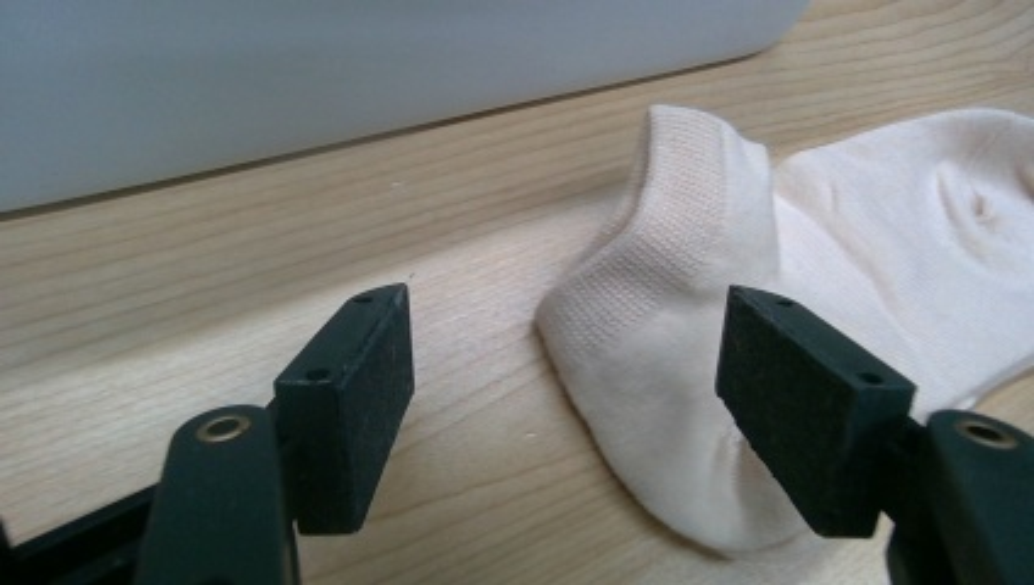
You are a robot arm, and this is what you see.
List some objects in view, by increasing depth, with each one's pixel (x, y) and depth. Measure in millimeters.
1. white plastic bin: [106, 93], 106 mm
2. white sock: [915, 240], 170 mm

